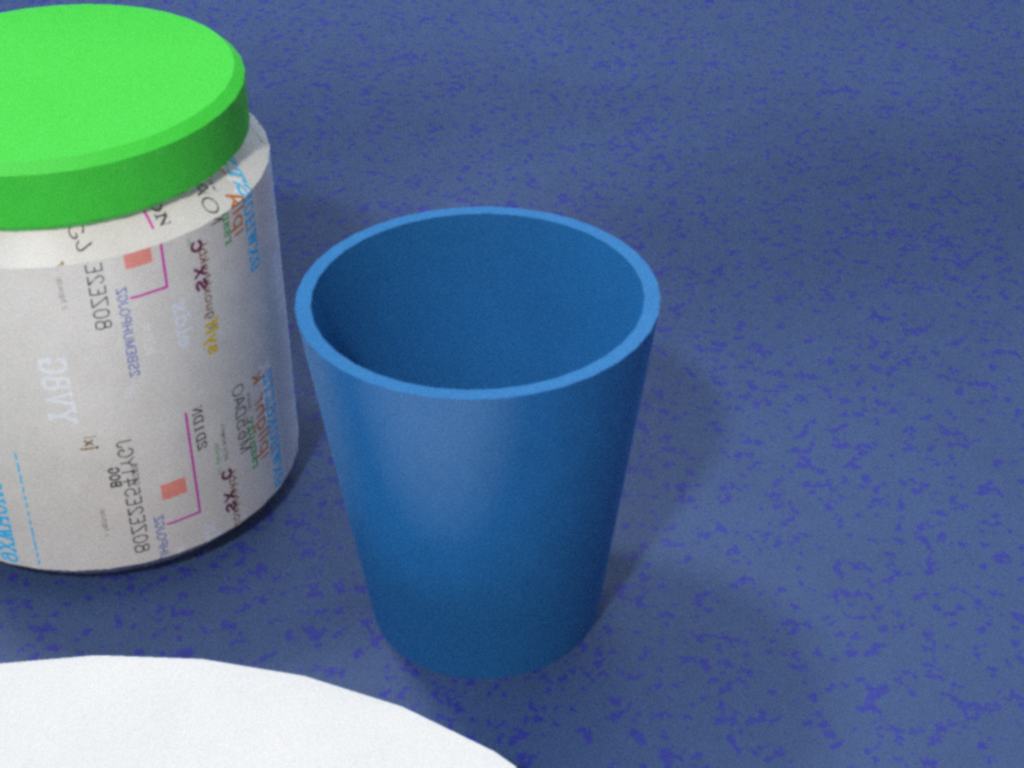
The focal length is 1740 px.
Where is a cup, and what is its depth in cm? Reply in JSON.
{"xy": [480, 469], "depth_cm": 31.5}
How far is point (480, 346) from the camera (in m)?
0.37
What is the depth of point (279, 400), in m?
0.39
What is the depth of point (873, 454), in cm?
41.7
